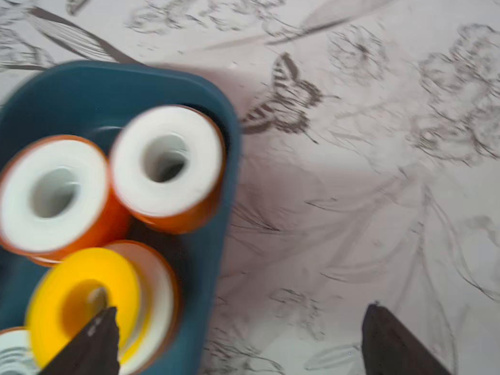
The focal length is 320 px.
Question: If I'm looking through this camera, how far away is the topmost yellow-flanged roll @ (93, 282)?
(a) 15.4 inches (b) 7.0 inches (c) 4.7 inches (d) 10.4 inches
Answer: (b)

Question: what's the side-to-side gap from the fingers to the topmost yellow-flanged roll @ (93, 282)
(a) left by 3.2 inches (b) right by 3.2 inches
Answer: (a)

